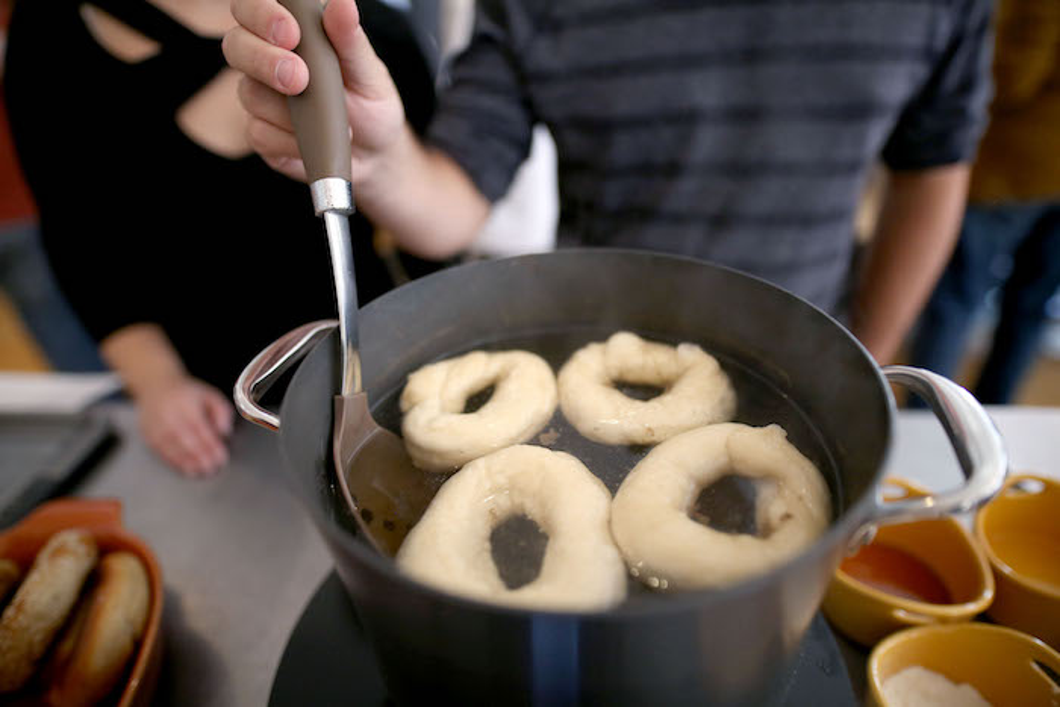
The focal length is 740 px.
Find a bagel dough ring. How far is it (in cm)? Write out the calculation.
Pixel: (539, 500)
Edge pixels: (418, 524), (612, 542)
Span in the image = √((612 - 418)² + (542 - 524)²) = 195 px
Physical span ≈ 9.5 cm
Distance from the camera = focal length · physical span / span in the image = 740 · 9.5 / 195 = 36.1 cm
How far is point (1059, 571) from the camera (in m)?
0.435
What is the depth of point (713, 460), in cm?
38.6
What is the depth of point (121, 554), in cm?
44.6
